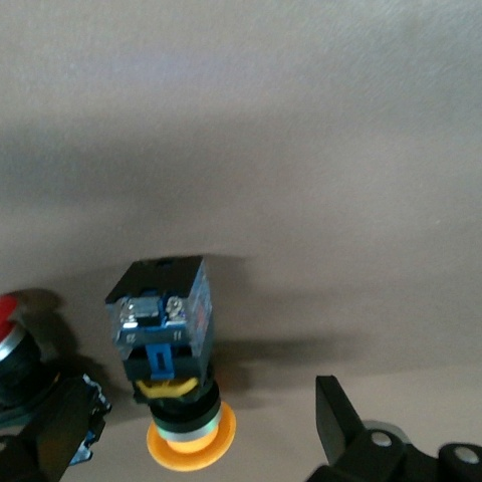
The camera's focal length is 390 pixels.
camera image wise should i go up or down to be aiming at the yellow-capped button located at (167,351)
Up.

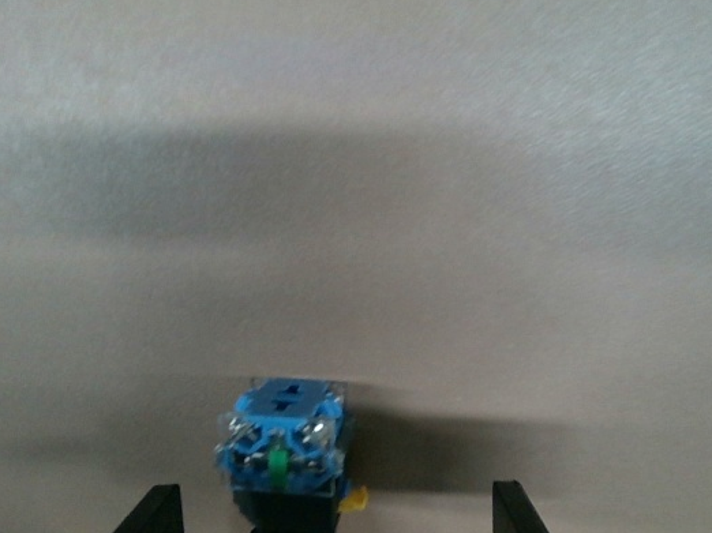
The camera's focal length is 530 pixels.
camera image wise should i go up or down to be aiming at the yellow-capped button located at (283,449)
Up.

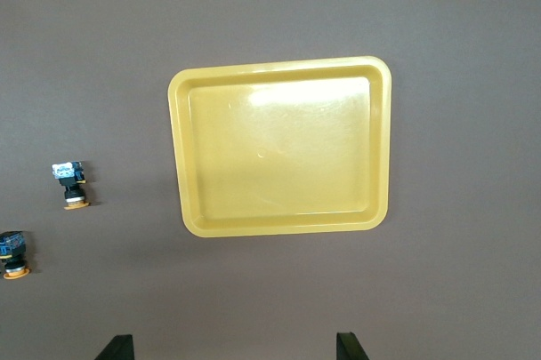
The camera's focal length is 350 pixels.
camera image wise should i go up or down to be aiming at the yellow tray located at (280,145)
Up.

